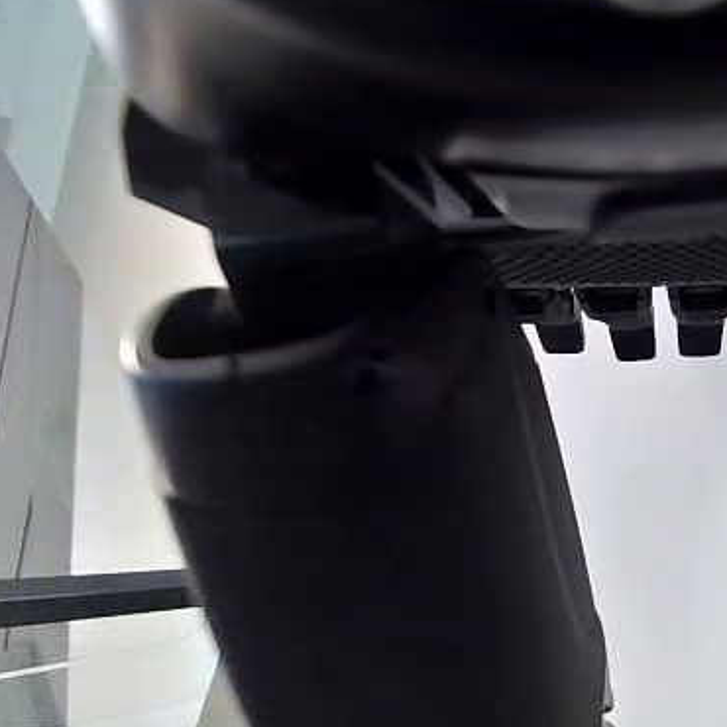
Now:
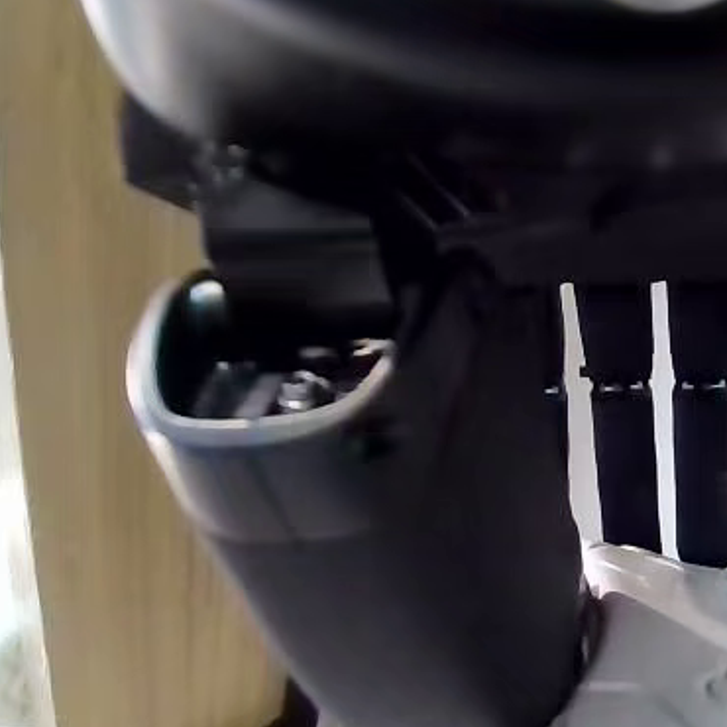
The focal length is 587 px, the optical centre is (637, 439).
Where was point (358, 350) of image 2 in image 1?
moved
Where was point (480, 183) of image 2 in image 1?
on the gripper
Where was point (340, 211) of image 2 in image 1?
on the gripper
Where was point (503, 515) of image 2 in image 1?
on the gripper
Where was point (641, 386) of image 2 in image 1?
moved
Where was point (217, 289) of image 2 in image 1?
on the gripper
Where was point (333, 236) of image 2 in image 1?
on the gripper
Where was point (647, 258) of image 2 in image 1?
on the gripper
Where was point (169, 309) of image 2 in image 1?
on the gripper
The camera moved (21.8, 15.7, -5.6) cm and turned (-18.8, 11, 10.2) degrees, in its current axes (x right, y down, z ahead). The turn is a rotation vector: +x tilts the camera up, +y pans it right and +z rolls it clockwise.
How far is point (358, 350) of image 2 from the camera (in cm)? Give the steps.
Same point in image 1: it moved, so can't triangulate
Estimated depth ≈ 5.1 cm
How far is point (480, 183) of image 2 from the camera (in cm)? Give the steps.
Same point in image 1: it moves with the camera, so can't triangulate
Estimated depth ≈ 5.0 cm
